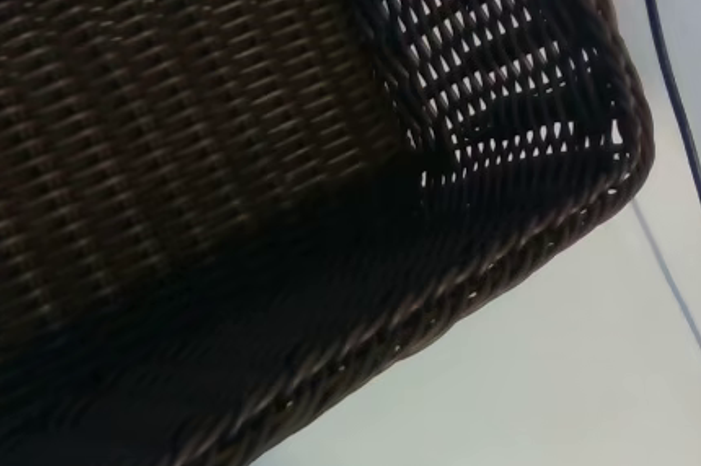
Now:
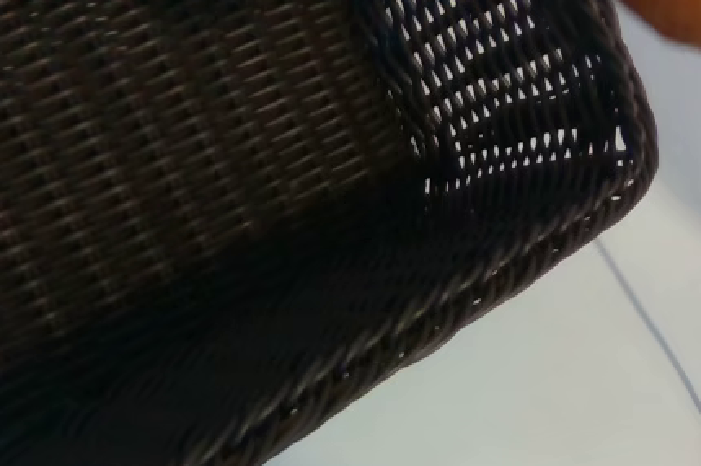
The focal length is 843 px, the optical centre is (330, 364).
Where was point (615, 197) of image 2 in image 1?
[611, 191]
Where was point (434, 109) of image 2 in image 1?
[430, 102]
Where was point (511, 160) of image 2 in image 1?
[507, 153]
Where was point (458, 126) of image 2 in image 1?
[455, 119]
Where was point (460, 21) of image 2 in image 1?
[457, 14]
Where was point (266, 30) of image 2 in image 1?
[263, 22]
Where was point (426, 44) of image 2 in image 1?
[422, 37]
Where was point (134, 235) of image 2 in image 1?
[129, 227]
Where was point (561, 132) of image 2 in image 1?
[558, 126]
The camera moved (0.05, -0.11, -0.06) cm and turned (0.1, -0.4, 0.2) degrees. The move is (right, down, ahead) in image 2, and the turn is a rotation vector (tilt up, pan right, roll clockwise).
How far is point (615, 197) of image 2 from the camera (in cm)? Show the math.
In image 1: (611, 191)
Lens distortion: small
Corrected for the turn = (611, 191) rotated by (-0.1, 0.4, -0.2) degrees = (617, 191)
Parallax in y = 191 - 197 = -6 px, too small to triangulate
Depth ~ 19.9 cm
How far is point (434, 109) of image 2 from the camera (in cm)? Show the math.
In image 1: (430, 102)
Lens distortion: small
Corrected for the turn = (430, 102) rotated by (-0.1, 0.4, -0.2) degrees = (435, 103)
Parallax in y = 103 - 109 = -6 px, too small to triangulate
Depth ~ 23.8 cm
